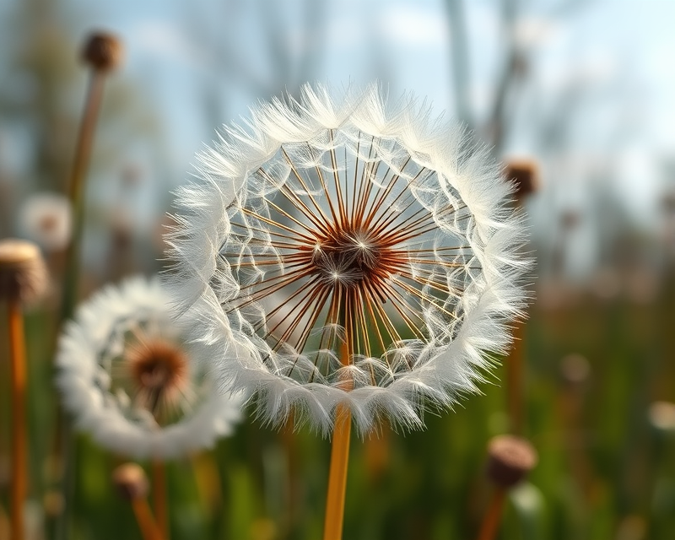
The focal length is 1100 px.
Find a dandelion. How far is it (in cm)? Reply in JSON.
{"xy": [139, 375], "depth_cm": 23.4}
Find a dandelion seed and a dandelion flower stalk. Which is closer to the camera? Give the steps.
Dandelion seed: pixel (348, 258), depth ~ 16.4 cm
Dandelion flower stalk: pixel (99, 65), depth ~ 23.6 cm
Comparison: 16.4 < 23.6
Answer: dandelion seed
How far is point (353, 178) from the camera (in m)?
0.175
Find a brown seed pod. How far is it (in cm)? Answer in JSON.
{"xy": [510, 460], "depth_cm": 19.3}
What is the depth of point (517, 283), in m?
0.162
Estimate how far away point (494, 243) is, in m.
0.163
